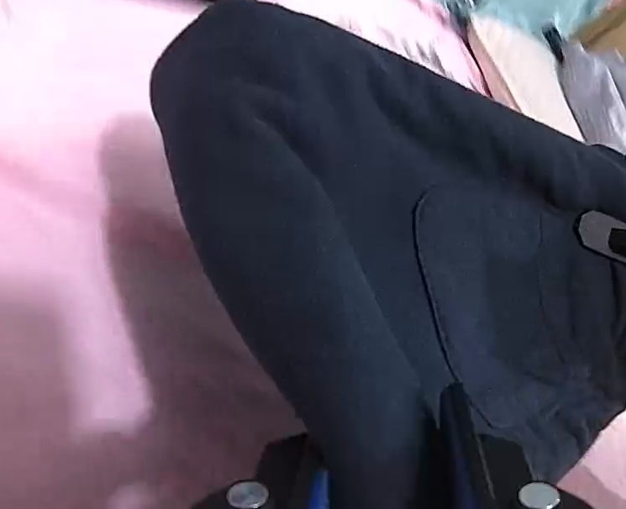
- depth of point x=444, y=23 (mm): 710
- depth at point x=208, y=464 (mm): 177
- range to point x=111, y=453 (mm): 158
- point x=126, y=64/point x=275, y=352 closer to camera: point x=275, y=352
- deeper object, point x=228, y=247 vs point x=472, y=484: point x=228, y=247
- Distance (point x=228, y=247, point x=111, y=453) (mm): 99
